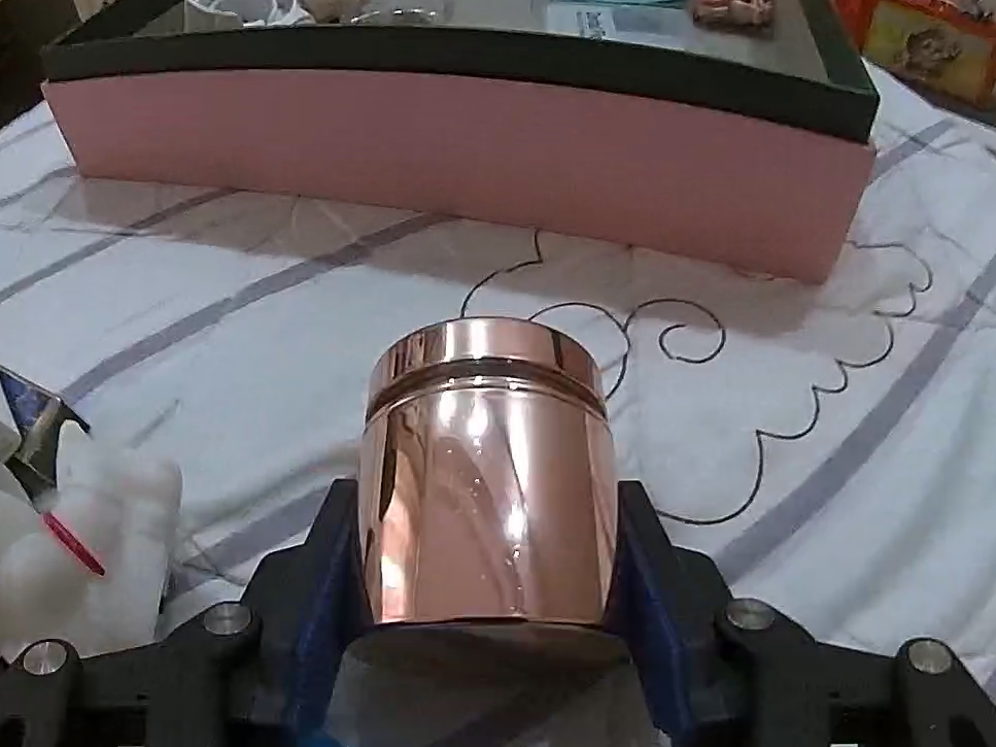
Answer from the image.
Input: To pick up the rose-gold canister, how wide is it across (millimetres)?
Output: approx. 42 mm
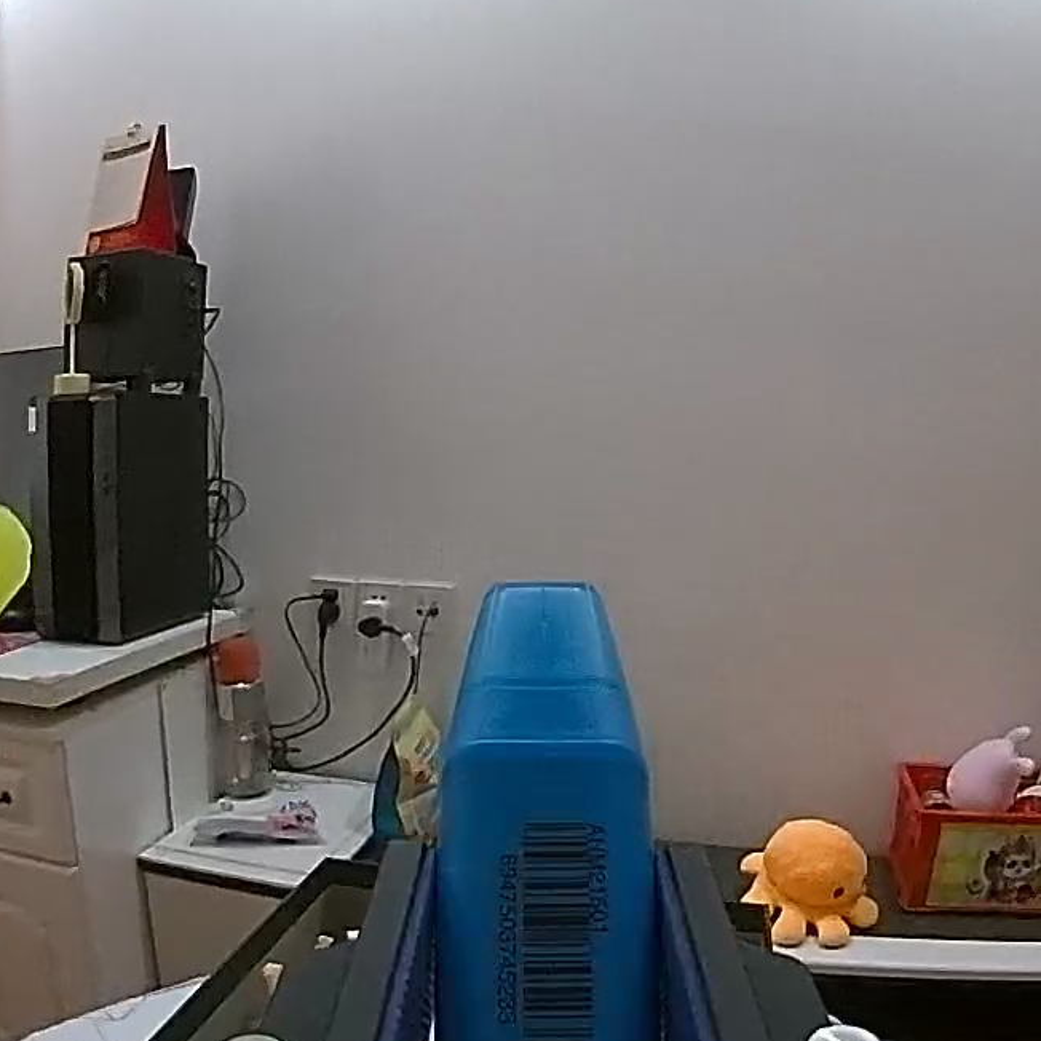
Input: To pick up the orange plush octopus, how wide is it across (millimetres)?
Output: approx. 156 mm
